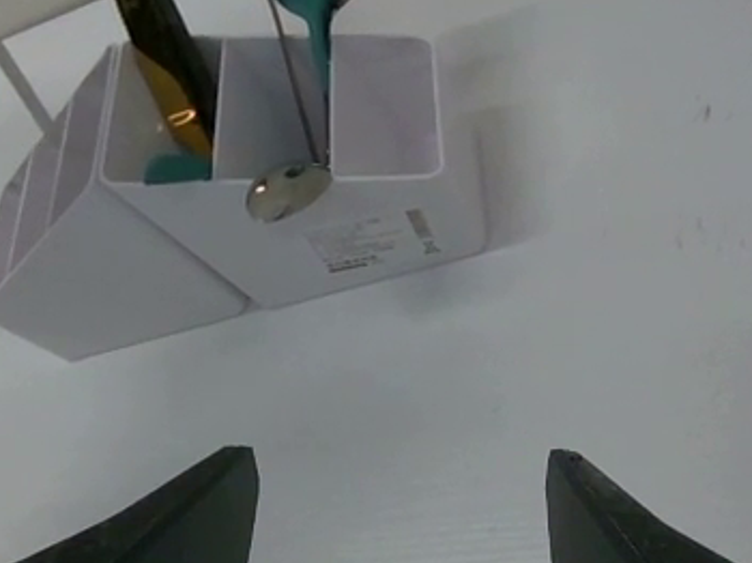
In the left-right direction, how far is the white box located at (82, 278) from the fingers? Measure in m. Round it. Number only. Positive means left.
0.18
Measure the sideways offset of the silver spoon located at (288, 188) from the jaws. Measure in m. Round it. Number only. Use signs: + is left.
0.06
